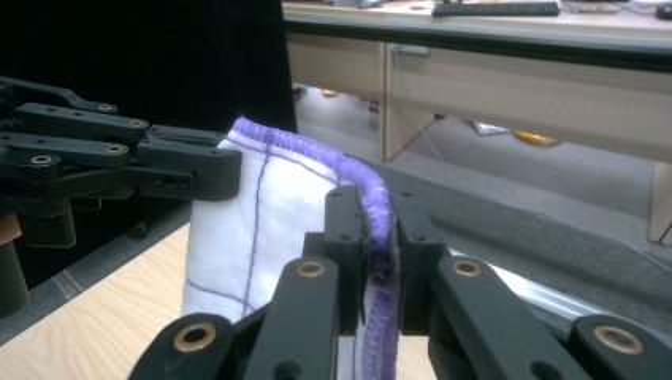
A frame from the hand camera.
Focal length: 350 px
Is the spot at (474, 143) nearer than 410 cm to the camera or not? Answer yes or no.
yes
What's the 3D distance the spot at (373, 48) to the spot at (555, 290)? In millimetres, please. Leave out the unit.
1223
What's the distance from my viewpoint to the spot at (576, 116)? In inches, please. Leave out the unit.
48.7
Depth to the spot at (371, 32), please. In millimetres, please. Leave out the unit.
1027
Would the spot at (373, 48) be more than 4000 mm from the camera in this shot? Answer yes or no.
no
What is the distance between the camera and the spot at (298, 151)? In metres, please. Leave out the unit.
0.146
